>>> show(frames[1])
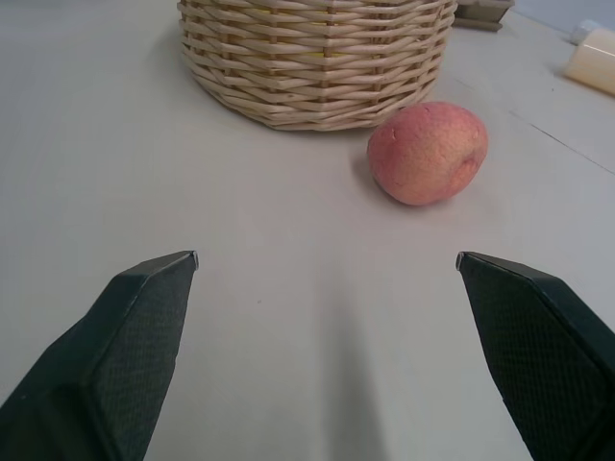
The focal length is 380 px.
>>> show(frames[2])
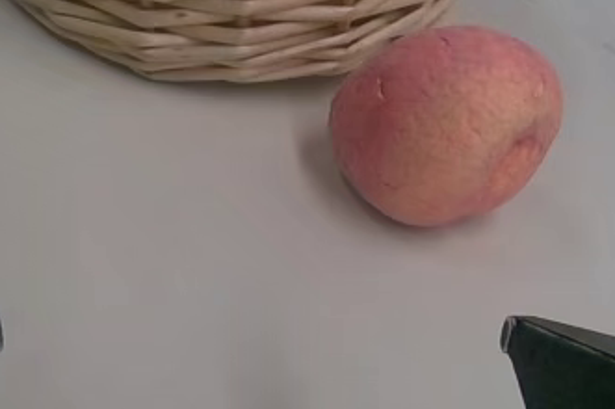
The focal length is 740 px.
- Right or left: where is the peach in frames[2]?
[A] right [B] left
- [A]
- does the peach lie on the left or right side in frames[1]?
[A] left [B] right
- [B]
